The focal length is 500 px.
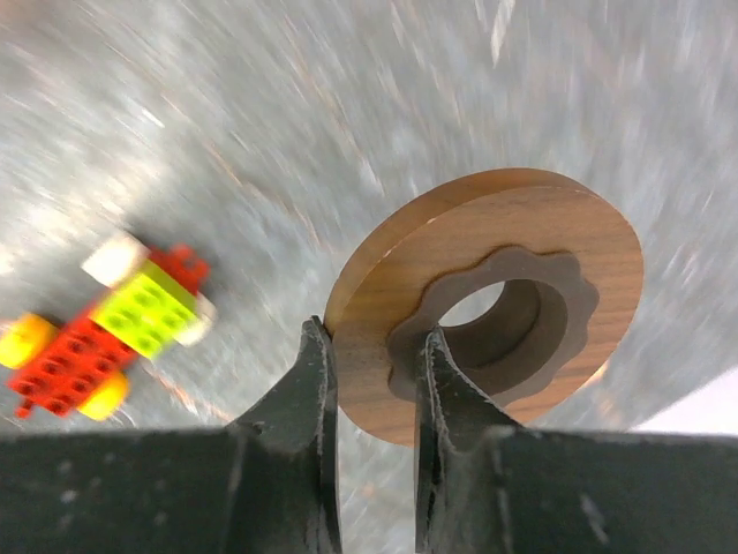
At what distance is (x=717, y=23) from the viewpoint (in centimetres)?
30.0

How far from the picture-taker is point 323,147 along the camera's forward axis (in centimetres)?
27.0

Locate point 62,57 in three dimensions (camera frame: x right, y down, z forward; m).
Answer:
(-0.136, -0.098, 0.226)

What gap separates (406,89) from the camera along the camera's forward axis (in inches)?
10.58

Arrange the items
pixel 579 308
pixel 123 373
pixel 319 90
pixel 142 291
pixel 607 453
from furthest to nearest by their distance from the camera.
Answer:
pixel 123 373, pixel 319 90, pixel 142 291, pixel 579 308, pixel 607 453

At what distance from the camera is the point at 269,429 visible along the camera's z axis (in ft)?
0.246

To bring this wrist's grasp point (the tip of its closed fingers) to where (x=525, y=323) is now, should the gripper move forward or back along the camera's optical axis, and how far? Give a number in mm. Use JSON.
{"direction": "forward", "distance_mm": 20}

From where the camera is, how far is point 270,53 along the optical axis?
246 mm

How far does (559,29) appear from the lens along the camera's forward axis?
27.7cm

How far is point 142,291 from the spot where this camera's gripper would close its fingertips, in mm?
132

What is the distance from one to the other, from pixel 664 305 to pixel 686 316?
0.030 m

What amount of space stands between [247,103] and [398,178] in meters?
0.091

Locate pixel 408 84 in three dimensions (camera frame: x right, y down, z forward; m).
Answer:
(0.022, -0.104, 0.268)

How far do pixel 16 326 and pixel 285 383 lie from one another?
0.708 ft

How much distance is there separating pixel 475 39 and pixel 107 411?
282 millimetres

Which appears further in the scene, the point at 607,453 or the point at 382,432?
the point at 382,432

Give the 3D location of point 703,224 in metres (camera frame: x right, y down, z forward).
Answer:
(0.251, -0.039, 0.362)

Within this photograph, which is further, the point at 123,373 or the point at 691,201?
the point at 691,201

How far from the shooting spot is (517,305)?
0.172 metres

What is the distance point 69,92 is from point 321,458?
8.93 inches

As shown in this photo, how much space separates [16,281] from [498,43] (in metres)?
0.282

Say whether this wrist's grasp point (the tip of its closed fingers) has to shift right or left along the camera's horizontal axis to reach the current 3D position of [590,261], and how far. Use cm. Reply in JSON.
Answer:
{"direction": "right", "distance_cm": 5.9}

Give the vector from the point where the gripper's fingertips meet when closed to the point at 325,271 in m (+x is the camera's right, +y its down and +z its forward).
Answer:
(-0.030, -0.020, 0.149)

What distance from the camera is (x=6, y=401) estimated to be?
0.917 ft

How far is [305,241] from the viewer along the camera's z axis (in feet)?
0.944

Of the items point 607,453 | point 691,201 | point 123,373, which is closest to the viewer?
point 607,453

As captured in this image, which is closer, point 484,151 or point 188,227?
point 188,227
